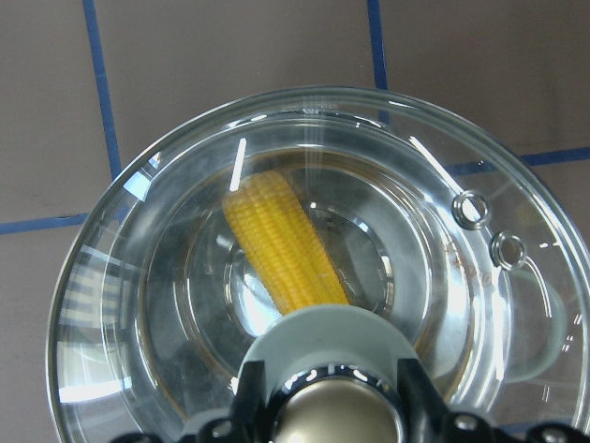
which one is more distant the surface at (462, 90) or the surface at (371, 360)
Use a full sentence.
Between the surface at (371, 360) and the surface at (462, 90), the one that lies farther from the camera is the surface at (462, 90).
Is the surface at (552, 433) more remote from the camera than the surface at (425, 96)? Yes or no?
No.
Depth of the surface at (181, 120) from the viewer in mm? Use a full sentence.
The camera is separated from the surface at (181, 120) by 380 mm.
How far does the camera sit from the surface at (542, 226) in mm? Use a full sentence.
The surface at (542, 226) lies at roughly 206 mm from the camera.
